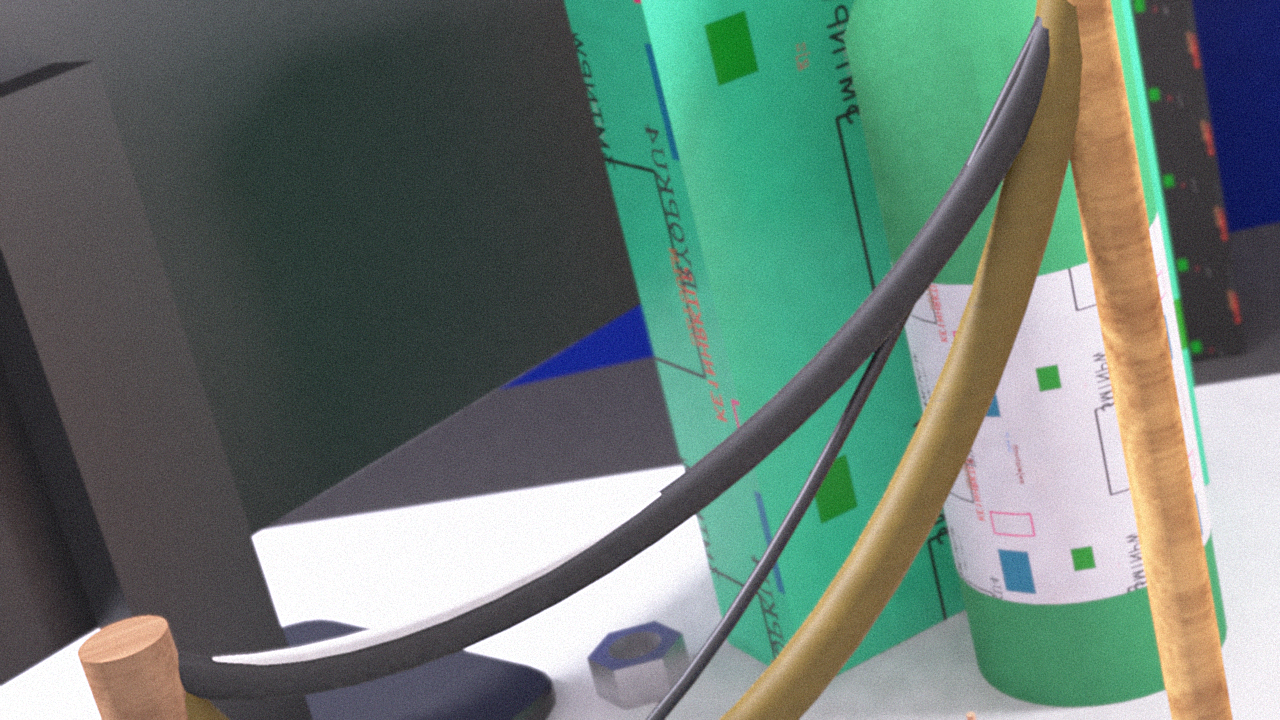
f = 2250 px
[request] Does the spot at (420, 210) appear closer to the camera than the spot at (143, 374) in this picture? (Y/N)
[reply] N
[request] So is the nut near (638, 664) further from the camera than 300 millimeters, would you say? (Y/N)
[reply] Y
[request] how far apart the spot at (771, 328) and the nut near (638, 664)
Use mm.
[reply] 141
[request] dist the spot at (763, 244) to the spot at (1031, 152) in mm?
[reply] 310
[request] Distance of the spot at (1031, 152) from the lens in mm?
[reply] 459
